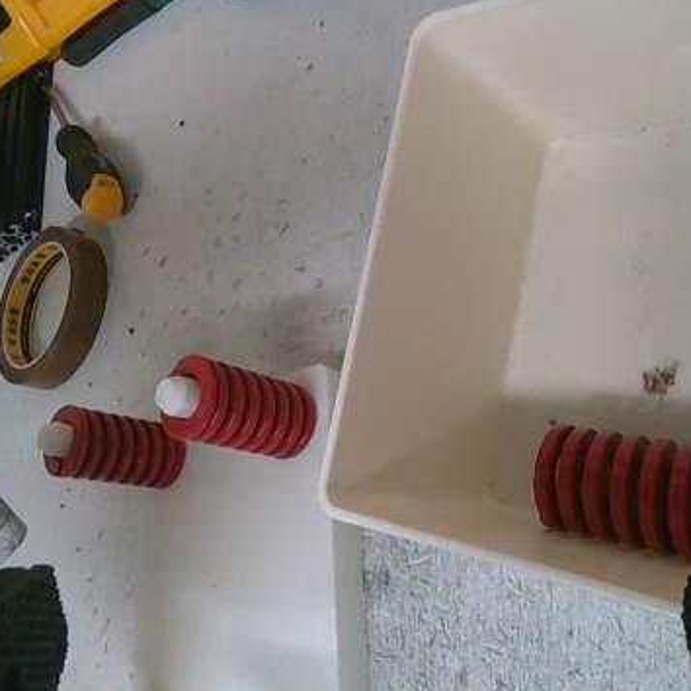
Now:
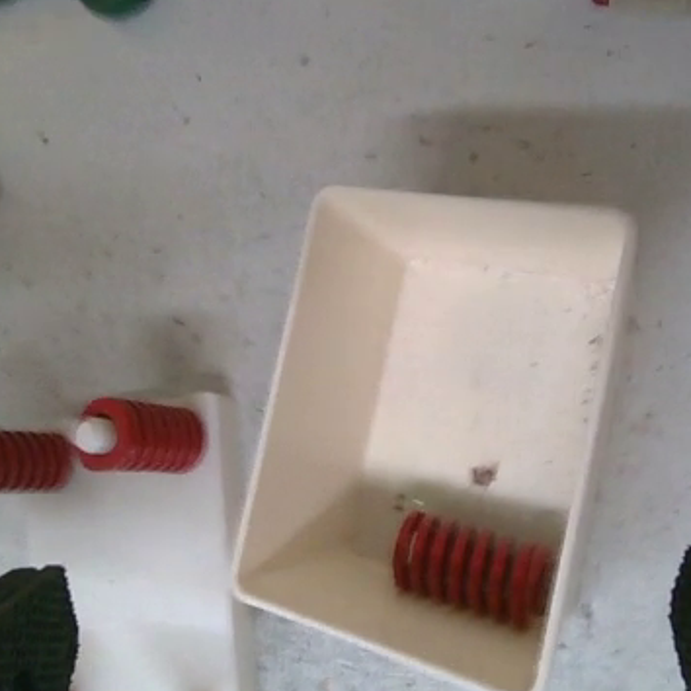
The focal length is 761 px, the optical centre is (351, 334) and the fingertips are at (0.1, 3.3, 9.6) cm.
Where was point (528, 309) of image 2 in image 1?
out of view
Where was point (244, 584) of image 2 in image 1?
[335, 498]
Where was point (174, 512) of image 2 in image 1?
[277, 505]
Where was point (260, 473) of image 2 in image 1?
[351, 368]
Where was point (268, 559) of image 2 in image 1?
[369, 476]
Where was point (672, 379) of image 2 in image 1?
out of view
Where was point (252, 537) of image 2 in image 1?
[344, 446]
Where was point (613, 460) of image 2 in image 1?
out of view
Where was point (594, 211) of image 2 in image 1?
out of view
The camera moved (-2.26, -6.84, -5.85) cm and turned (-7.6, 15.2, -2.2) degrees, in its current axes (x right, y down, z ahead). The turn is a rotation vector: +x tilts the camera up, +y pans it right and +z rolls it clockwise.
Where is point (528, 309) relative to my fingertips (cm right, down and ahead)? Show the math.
Match in image 1: out of view, so can't triangulate
Estimated depth ≈ 29.5 cm
Right of the camera = (x − centre x) × depth / focal length = (528 − 351) × 29.5 / 761 = 6.9 cm
Down from the camera = (y − centre y) × depth / focal length = (309 − 334) × 29.5 / 761 = -1.0 cm
From the fingertips = (right, down, depth) − fingertips = (6.9, -1.0, 29.5) − (0.1, 3.3, 9.6) = (6.8, -4.3, 19.9) cm
Between the fingers? no
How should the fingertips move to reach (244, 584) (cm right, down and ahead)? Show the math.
Match in image 1: (335, 498)
Lens distortion: small
Corrected for the turn = (335, 498) rotated by (7.6, -15.2, 2.2) degrees = (125, 394)
Parallax in y = 394 − 584 = -190 px
Pixels from centre = 394 − 334 = 60 px
Depth = (focal length × move down − pixels from centre × move ahead) / parallax = (761 × (-6.84) − 60 × (-5.85)) / (-190) = (-5205.24 − (-351)) / (-190) = -4854.24 / (-190) = 25.5 cm
Right of the camera = (x − centre x) × depth / focal length = (244 − 351) × 25.5 / 761 = -3.6 cm
Down from the camera = (y − centre y) × depth / focal length = (584 − 334) × 25.5 / 761 = 8.4 cm
From the fingertips = (right, down, depth) − fingertips = (-3.6, 8.4, 25.5) − (0.1, 3.3, 9.6) = (-3.7, 5.1, 15.9) cm
Between the fingers? no
